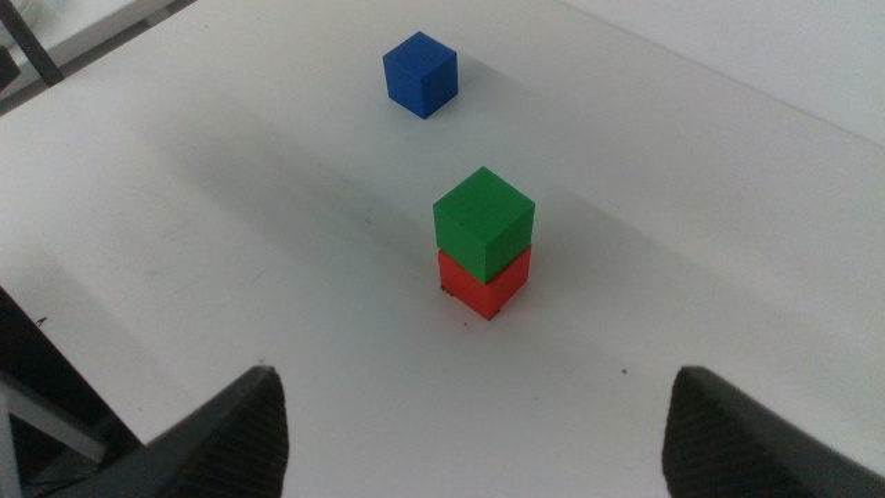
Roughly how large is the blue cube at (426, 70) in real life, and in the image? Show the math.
True size: about 7.5 cm
Edge pixels: (392, 97), (453, 49)
Size in pixels = sqrt((453 - 392)^2 + (97 - 49)^2) = 78 px
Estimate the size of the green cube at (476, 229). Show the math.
True size: about 6.6 cm
Edge pixels: (450, 256), (516, 189)
Size in pixels = sqrt((516 - 450)^2 + (256 - 189)^2) = 94 px
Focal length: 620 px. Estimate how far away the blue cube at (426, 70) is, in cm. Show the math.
Distance = focal length * true size / size in pixels = 620 * 7.5 / 78 = 59.6 cm
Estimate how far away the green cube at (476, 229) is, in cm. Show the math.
Distance = focal length * true size / size in pixels = 620 * 6.6 / 94 = 43.5 cm
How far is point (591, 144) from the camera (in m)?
0.576
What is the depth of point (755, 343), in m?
0.460
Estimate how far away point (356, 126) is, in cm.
59.9
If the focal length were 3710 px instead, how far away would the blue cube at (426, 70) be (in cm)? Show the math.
Distance = focal length * true size / size in pixels = 3710 * 7.5 / 78 = 356.7 cm
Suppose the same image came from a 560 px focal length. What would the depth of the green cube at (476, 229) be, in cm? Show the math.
Distance = focal length * true size / size in pixels = 560 * 6.6 / 94 = 39.3 cm
